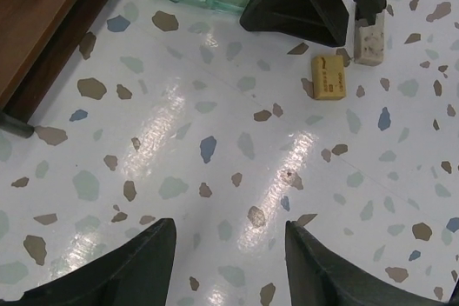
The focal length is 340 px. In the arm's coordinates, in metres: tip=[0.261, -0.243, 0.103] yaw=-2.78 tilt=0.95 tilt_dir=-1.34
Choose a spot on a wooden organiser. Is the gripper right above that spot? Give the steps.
Wooden organiser: pixel (30, 9)
Spot straight below the gripper: (211, 218)
Gap right in the picture ≈ -0.104 m
Gap up in the picture ≈ 0.114 m
Picture right, in the arm's axes = (cos(yaw), sin(yaw)) = (cos(-2.78), sin(-2.78)) = (-0.935, -0.354)
Picture up, in the arm's axes = (-sin(yaw), cos(yaw)) = (0.354, -0.935)
Move = gap right * picture right + gap up * picture up = -0.104 * (-0.935, -0.354) + 0.114 * (0.354, -0.935) = (0.138, -0.070) m
New position = tip + move = (0.261, -0.243) + (0.138, -0.070) = (0.399, -0.313) m
Distance to move = sqrt(0.138^2 + (-0.070)^2) = 0.155 m
Lined up (within 0.02 m)? 0.155 >= 0.02, so no
